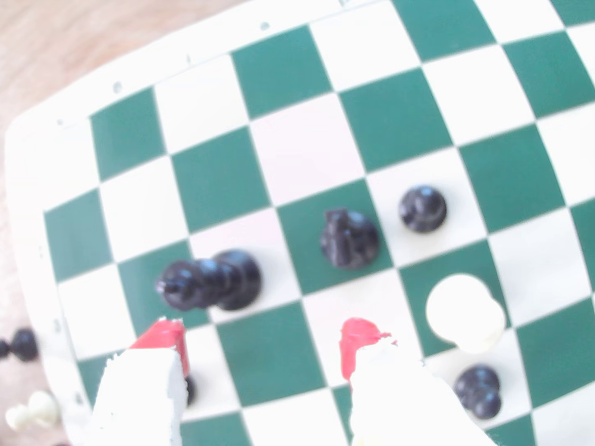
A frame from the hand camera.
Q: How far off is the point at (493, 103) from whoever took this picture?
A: About 7 in
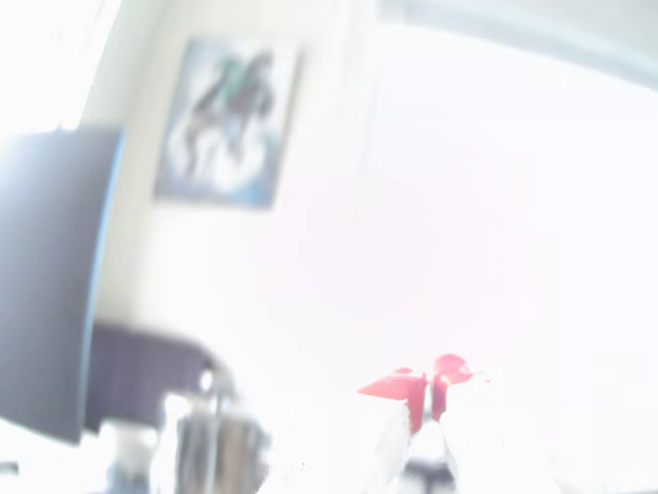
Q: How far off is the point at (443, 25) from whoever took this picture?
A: About 57 in
